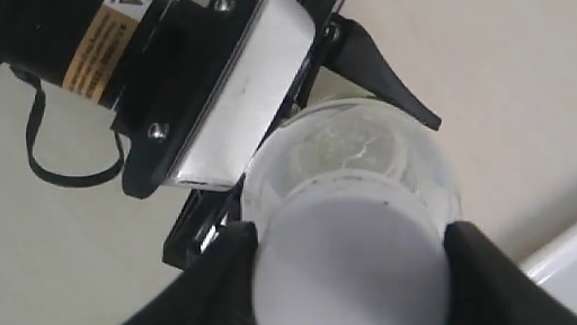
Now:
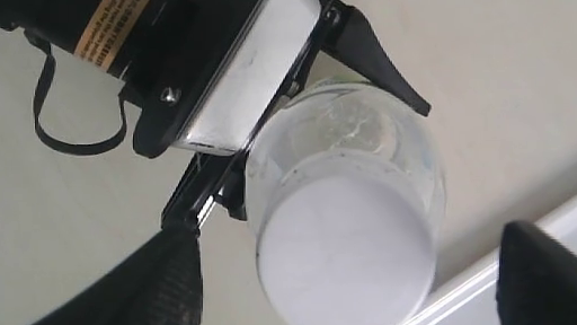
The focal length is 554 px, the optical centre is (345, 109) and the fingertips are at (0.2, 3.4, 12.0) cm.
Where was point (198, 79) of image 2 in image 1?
[188, 112]
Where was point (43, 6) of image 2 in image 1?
[25, 41]
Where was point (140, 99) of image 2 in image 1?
[129, 133]
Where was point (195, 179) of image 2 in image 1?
[195, 211]
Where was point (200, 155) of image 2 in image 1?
[197, 189]
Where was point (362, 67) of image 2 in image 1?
[365, 82]
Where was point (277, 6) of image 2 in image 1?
[267, 30]
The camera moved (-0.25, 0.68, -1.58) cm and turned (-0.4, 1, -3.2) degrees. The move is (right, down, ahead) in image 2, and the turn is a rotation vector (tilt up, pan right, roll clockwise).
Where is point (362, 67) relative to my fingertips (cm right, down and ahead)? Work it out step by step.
Match in image 1: (365, 82)
Lens distortion: small
Corrected for the turn = (365, 82) rotated by (0.4, -1, 3.2) degrees = (357, 79)
Parallax in y = 79 - 67 = 12 px
Pixels from centre = 79 - 109 = -30 px
Depth = (focal length * move down - pixels from centre * move ahead) / parallax = (554 * 0.68 - (-30) * (-1.58)) / 12 = (376.72 - 47.4) / 12 = 329.32 / 12 = 27.4 cm
Right of the camera = (x - centre x) * depth / focal length = (362 - 345) * 27.4 / 554 = 0.8 cm
Down from the camera = (y - centre y) * depth / focal length = (67 - 109) * 27.4 / 554 = -2.1 cm
From the fingertips = (right, down, depth) - fingertips = (0.8, -2.1, 27.4) - (0.2, 3.4, 12.0) = (0.6, -5.5, 15.4) cm
Between the fingers? no
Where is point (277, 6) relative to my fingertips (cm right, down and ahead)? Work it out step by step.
Match in image 1: (267, 30)
Lens distortion: small
Corrected for the turn = (267, 30) rotated by (0.4, -1, 3.2) degrees = (262, 21)
Parallax in x = 262 - 277 = -15 px
Pixels from centre = 262 - 345 = -83 px
Depth = (focal length * move right - pixels from centre * move ahead) / parallax = (554 * (-0.25) - (-83) * (-1.58)) / (-15) = (-138.5 - 131.14) / (-15) = -269.64 / (-15) = 18.0 cm
Right of the camera = (x - centre x) * depth / focal length = (277 - 345) * 18.0 / 554 = -2.2 cm
Down from the camera = (y - centre y) * depth / focal length = (6 - 109) * 18.0 / 554 = -3.3 cm
From the fingertips = (right, down, depth) - fingertips = (-2.2, -3.3, 18.0) - (0.2, 3.4, 12.0) = (-2.4, -6.7, 6.0) cm
Between the fingers? no
